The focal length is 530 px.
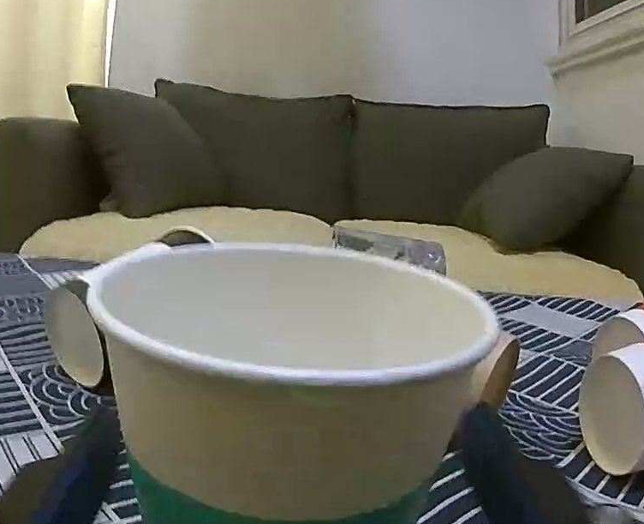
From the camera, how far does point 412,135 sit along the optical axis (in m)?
1.330

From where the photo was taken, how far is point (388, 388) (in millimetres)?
68

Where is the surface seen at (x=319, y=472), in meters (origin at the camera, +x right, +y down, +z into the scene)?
(0.000, 0.030, 0.071)

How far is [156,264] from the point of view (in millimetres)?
107

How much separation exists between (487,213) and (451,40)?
67.7 cm

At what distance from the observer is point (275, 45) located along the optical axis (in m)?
1.464

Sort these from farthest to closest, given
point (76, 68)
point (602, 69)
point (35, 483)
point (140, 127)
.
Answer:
point (76, 68)
point (602, 69)
point (140, 127)
point (35, 483)

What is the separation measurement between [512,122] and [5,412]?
134.9cm

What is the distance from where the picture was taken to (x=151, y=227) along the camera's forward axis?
0.918 meters

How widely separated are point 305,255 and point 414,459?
59mm

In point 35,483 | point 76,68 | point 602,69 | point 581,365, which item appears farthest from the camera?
point 76,68

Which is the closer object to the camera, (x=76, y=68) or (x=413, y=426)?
(x=413, y=426)

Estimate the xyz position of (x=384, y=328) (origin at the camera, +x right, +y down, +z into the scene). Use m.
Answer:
(0.014, 0.015, 0.116)

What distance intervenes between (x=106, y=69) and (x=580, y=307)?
154.9cm

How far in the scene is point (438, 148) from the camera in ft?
4.290

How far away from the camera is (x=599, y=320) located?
0.465m

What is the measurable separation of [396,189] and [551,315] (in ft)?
2.957

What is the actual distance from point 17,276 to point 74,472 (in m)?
0.445

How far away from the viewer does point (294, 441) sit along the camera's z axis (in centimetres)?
6.9

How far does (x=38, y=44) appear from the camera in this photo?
1.212 metres

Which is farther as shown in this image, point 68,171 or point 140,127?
point 140,127

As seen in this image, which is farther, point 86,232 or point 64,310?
point 86,232

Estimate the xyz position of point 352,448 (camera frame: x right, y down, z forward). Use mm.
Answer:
(4, 26, 71)
